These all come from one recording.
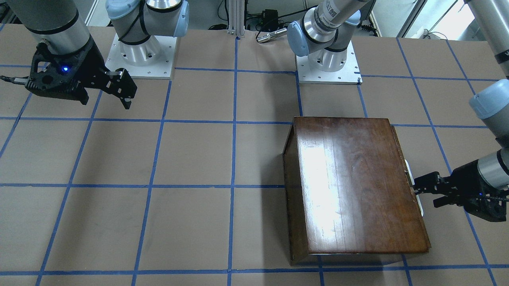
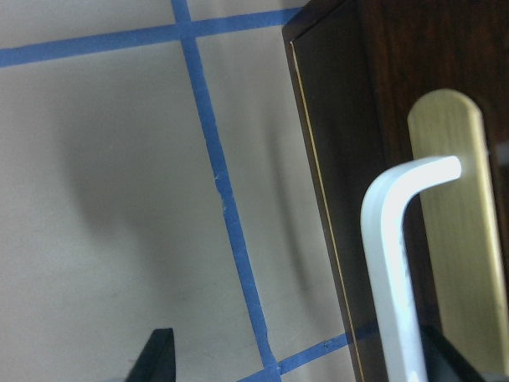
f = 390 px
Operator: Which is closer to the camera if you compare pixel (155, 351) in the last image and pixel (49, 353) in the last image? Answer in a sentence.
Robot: Pixel (155, 351) in the last image is closer.
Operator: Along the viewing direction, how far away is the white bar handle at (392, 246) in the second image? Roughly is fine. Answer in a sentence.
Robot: The camera is 13 cm from the white bar handle at (392, 246) in the second image.
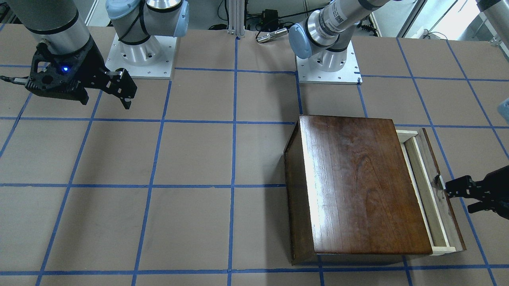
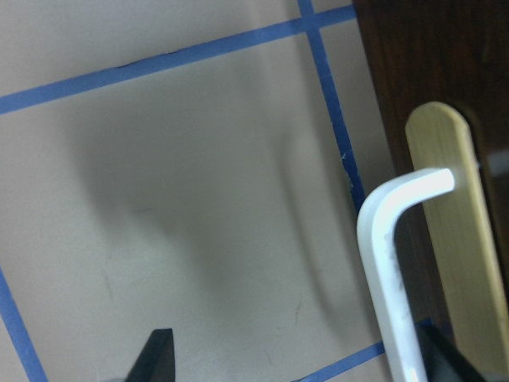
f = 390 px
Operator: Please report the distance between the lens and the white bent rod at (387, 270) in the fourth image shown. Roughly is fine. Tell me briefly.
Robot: Around 16 cm.
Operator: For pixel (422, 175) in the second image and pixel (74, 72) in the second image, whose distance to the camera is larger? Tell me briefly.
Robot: Looks like pixel (74, 72) in the second image.
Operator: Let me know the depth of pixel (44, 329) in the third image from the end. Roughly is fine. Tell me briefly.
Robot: 25 cm or so.
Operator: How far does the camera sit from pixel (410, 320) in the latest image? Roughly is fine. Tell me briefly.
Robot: Depth: 16 cm.
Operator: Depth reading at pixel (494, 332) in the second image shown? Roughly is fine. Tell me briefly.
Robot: Somewhere near 14 cm.
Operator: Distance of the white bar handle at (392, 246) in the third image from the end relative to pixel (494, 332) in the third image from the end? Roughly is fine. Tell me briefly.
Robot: About 5 cm, straight-line.
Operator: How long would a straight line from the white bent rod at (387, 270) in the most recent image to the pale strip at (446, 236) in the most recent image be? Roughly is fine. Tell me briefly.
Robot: Looks like 4 cm.
